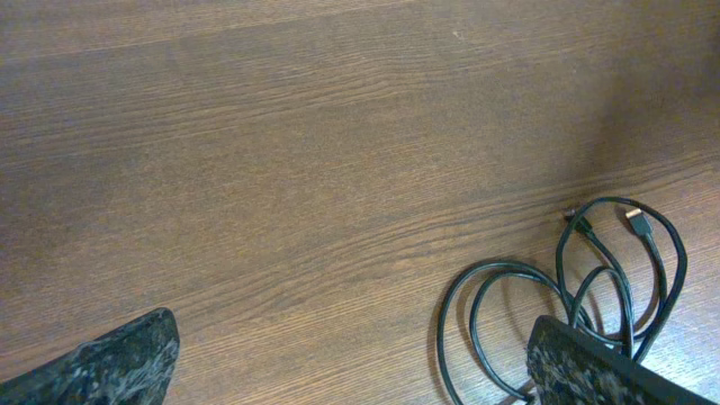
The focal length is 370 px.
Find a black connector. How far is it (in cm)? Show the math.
Pixel: (636, 217)
Edges: (633, 211), (645, 235)
Apparent span = √((645 - 633)² + (235 - 211)²) = 27 px
Actual span ≈ 2.6 cm
Distance from the camera = focal length × actual span / apparent span = 370 × 2.6 / 27 = 35.6 cm
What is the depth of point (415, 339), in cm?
31.0
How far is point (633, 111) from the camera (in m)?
0.408
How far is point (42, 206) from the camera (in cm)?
29.7
